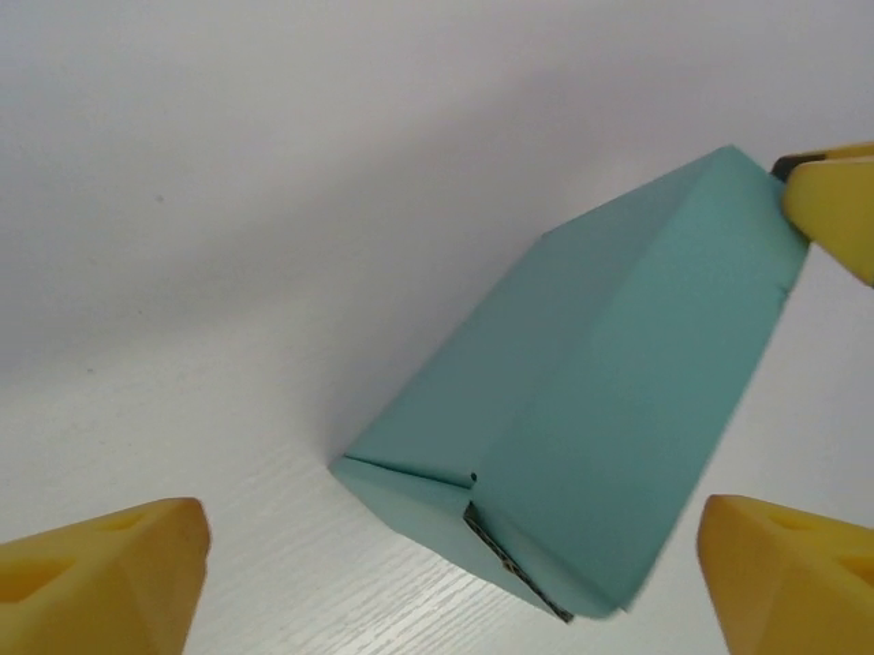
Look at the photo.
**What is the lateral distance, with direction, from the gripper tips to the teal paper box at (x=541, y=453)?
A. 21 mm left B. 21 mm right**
B

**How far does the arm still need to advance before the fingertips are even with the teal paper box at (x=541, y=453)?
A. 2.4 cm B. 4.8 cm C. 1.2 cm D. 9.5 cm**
A

